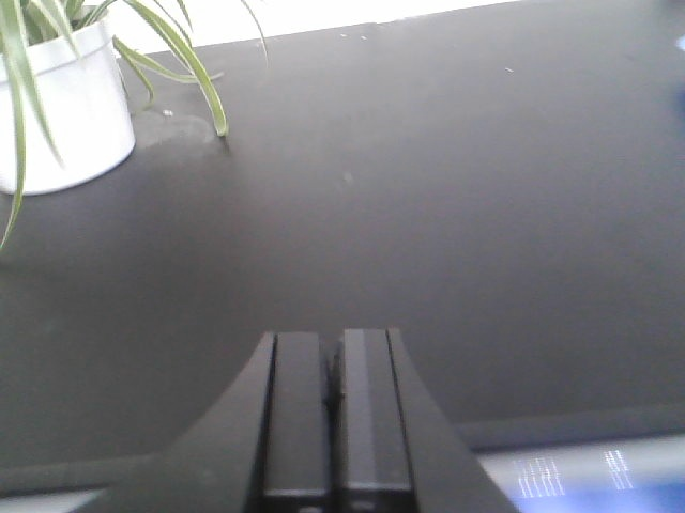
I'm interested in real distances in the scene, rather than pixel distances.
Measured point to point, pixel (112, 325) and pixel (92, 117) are 24.5 centimetres apart.
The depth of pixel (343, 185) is 43.6 centimetres.
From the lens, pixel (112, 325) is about 33.6 centimetres away.
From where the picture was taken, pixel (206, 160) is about 50.9 centimetres away.
